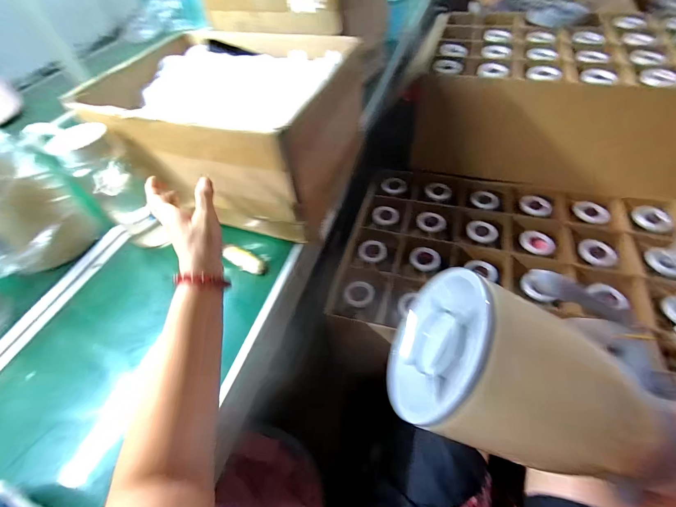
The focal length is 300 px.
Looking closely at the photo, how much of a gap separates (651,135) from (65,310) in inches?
47.37

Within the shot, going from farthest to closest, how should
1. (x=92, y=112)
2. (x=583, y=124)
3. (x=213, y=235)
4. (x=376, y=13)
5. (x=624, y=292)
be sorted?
(x=376, y=13) > (x=583, y=124) > (x=624, y=292) > (x=92, y=112) > (x=213, y=235)

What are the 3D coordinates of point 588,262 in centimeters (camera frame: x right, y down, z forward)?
(51.0, 1.8, 61.9)

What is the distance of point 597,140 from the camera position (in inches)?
28.92

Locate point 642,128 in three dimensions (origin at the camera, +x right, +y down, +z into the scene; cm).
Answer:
(68.7, -28.2, 68.4)

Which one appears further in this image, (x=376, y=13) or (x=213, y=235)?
(x=376, y=13)

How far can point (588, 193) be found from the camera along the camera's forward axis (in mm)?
784

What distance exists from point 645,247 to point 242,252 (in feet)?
2.68

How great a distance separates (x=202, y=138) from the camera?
385 mm

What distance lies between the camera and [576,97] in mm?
711

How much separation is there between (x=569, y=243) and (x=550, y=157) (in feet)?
0.88

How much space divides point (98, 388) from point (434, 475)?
0.59 metres

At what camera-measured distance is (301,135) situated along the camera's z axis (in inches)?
15.10

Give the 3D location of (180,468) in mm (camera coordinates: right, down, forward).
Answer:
(-143, 195, 275)

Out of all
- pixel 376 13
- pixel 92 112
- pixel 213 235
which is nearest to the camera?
pixel 213 235

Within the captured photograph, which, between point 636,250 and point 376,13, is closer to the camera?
point 636,250

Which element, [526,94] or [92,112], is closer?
[92,112]

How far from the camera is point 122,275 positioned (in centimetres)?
56.4

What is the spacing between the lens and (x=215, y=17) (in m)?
0.59

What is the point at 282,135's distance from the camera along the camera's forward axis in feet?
1.15

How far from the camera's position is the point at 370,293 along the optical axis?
0.60m

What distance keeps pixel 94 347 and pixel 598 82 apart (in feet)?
3.82

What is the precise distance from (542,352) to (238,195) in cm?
41.9
